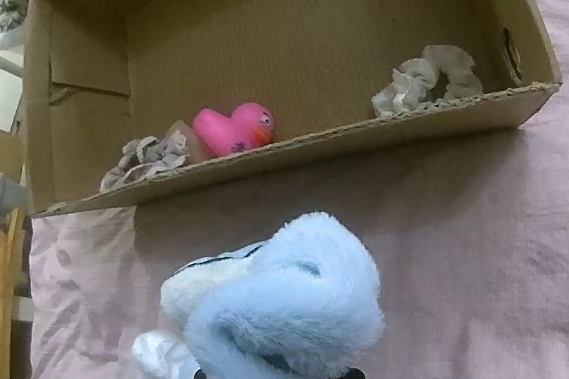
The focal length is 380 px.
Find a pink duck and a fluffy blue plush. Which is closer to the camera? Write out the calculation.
Pink duck: pixel (249, 124), depth ≈ 21.4 cm
Fluffy blue plush: pixel (281, 329), depth ≈ 7.7 cm
Comparison: 7.7 < 21.4
Answer: fluffy blue plush
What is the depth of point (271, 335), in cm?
7.7
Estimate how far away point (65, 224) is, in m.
0.341
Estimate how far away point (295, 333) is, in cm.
7.6
